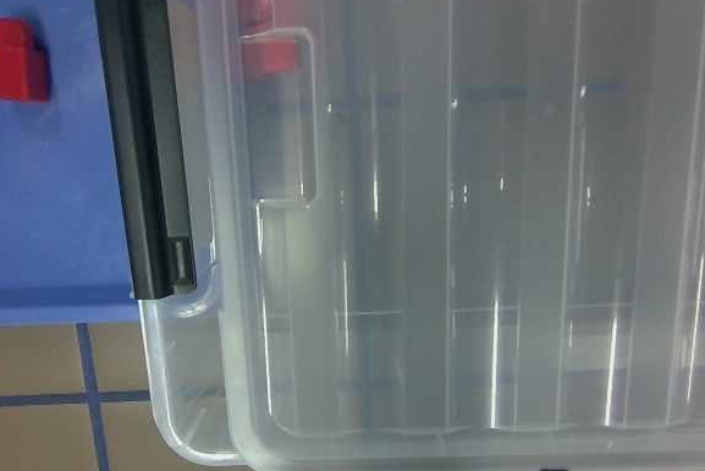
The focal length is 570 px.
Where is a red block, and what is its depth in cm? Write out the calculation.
Position in the image: (17, 71)
Opposite edges: (17, 17), (17, 100)
Apparent size = 100 − 17 = 83 px
True size ≈ 5.9 cm
Distance = focal length × true size ÷ apparent size = 570 × 5.9 ÷ 83 = 40.5 cm
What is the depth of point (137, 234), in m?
0.27
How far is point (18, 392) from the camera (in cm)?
47.9
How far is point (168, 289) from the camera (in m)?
0.27
